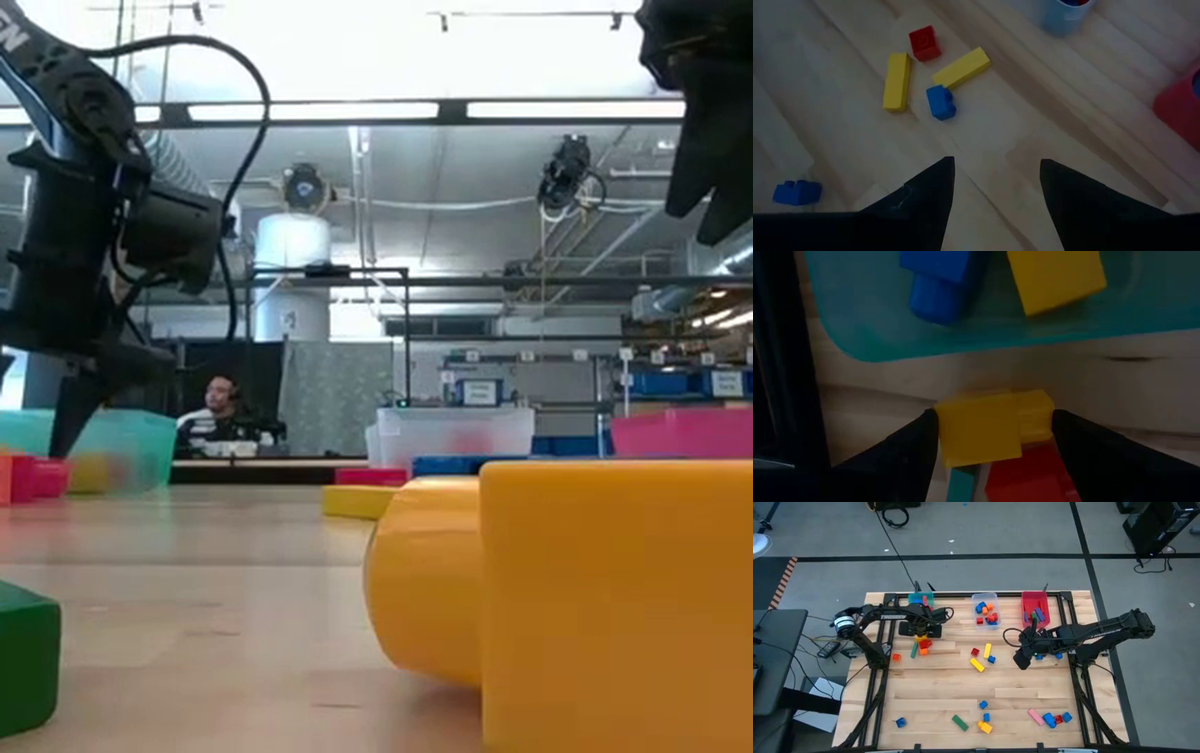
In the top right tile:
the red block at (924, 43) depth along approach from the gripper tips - 204 mm.
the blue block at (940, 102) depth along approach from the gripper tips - 150 mm.
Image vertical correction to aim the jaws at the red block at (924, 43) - Up.
